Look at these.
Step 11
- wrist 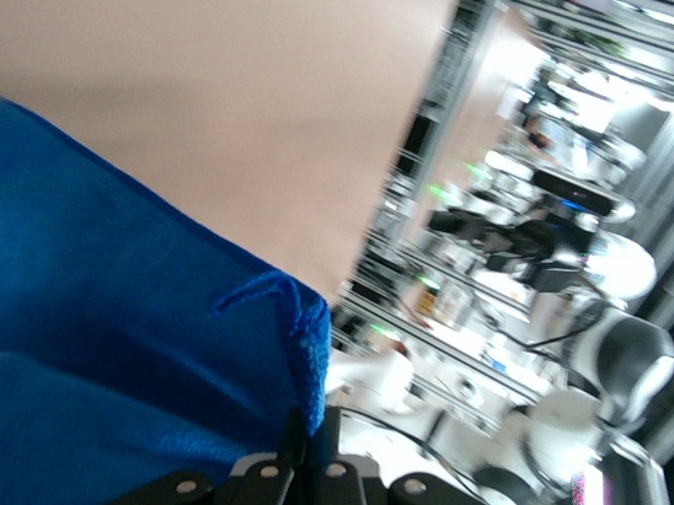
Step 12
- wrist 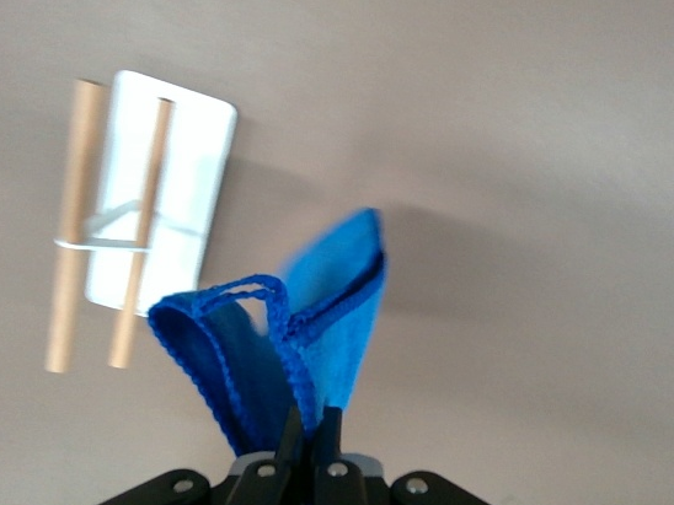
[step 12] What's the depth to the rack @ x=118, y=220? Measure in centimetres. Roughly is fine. 45 cm, roughly.
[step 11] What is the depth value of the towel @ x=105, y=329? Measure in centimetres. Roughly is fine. Somewhere near 24 cm.
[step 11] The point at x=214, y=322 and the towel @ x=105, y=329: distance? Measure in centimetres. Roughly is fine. Best guess: 6 cm.
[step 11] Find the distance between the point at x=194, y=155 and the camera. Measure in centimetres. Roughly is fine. Looks like 69 cm.
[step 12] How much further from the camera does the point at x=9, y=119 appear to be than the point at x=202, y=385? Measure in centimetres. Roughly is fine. The point at x=9, y=119 is 23 cm farther back.
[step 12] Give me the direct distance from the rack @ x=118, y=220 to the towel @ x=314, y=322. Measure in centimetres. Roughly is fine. Somewhere around 32 cm.
